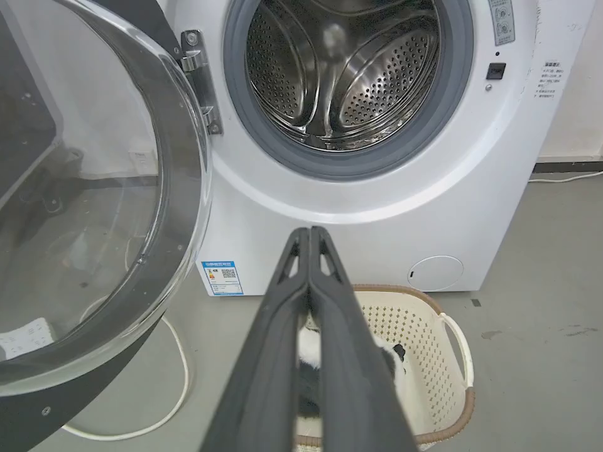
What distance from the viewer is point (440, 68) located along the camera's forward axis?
1.359ft

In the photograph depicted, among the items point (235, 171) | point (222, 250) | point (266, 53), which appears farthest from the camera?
point (222, 250)

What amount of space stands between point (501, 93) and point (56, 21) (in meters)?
0.50

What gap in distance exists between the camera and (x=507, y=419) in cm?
49.0

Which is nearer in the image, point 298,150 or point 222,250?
point 298,150

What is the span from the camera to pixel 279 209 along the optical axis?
0.54m

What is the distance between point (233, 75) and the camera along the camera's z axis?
423 mm

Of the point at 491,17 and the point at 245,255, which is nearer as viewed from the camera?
the point at 491,17

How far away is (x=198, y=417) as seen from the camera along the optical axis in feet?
1.77

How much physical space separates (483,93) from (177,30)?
427mm

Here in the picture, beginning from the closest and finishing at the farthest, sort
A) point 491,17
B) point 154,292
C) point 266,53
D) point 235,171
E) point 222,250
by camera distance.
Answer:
point 154,292
point 491,17
point 266,53
point 235,171
point 222,250

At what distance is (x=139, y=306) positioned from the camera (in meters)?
0.29

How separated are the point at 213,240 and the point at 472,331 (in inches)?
21.82

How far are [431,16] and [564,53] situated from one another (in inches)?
6.98

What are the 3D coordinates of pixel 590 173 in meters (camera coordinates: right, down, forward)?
(1.027, -0.186, 1.003)

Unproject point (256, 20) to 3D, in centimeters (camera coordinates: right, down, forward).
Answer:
(-6.4, -28.6, 41.6)

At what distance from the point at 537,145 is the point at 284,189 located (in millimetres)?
404

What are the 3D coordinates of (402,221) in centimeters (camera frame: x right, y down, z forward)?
(18.0, -0.8, 53.9)

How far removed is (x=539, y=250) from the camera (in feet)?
2.52

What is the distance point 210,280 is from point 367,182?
391 millimetres

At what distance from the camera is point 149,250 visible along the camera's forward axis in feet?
1.10

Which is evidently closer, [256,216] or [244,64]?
[244,64]

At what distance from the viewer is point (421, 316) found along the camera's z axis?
52.0cm
